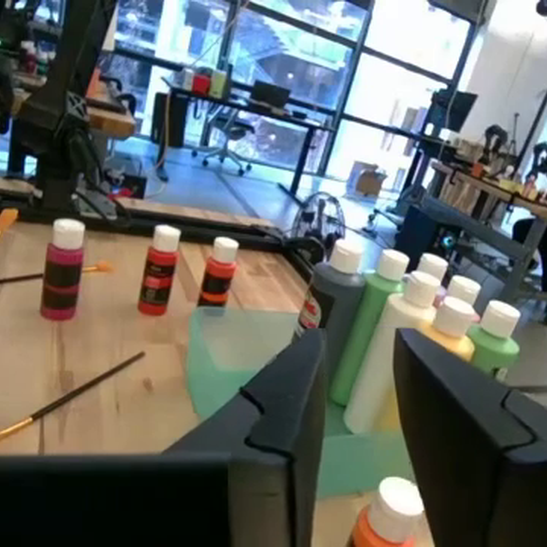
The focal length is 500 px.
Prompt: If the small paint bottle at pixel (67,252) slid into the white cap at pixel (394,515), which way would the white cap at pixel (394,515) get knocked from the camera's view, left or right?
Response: right

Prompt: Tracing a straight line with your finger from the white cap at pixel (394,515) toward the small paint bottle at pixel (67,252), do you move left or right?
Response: left

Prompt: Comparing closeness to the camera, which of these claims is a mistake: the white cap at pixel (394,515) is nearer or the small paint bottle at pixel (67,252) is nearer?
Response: the small paint bottle is nearer

